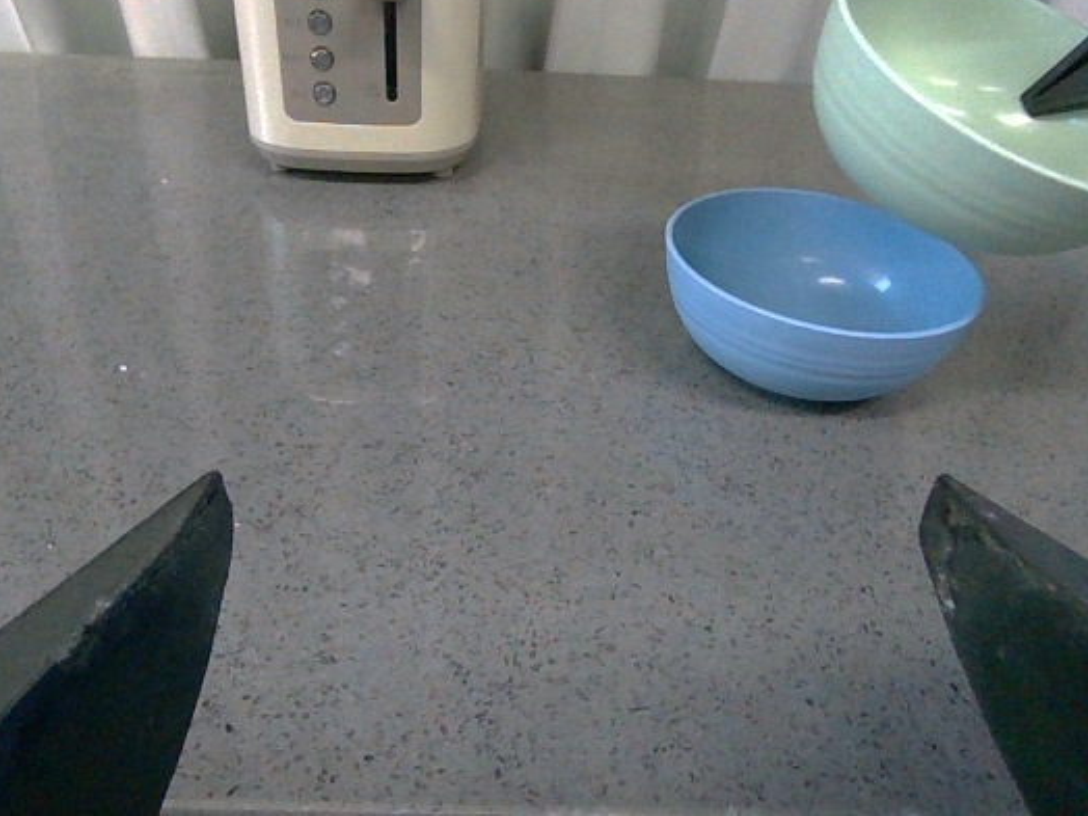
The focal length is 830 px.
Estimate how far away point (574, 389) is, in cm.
36.3
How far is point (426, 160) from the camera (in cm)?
53.3
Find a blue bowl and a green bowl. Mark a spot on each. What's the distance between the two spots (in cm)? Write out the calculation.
Blue bowl: pixel (812, 295), depth ≈ 41.0 cm
Green bowl: pixel (933, 48), depth ≈ 35.9 cm
Offset in the image plane ≈ 11.1 cm
Depth offset = 41.0 - 35.9 = 5.1 cm
Total distance = √(offset in the image plane² + depth offset²) = √(11.1² + 5.1²) = 12.2 cm
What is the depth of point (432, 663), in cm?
24.6
